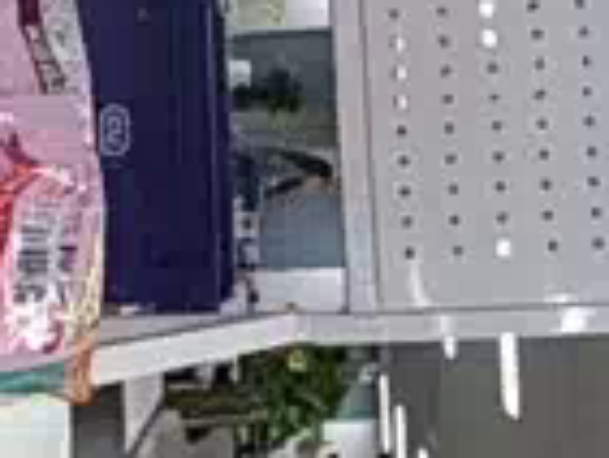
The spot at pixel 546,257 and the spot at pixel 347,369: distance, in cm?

Just about 840.1 cm.

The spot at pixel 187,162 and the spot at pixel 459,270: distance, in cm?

Just about 89.0 cm.

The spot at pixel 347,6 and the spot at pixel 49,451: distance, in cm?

Just about 127.2 cm.

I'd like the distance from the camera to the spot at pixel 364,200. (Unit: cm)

The spot at pixel 364,200 sits about 50.2 cm away.

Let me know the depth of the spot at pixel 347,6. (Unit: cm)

Looks like 49.9 cm.

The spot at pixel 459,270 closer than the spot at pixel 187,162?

Yep

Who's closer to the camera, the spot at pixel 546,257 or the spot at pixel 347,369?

The spot at pixel 546,257, I think.

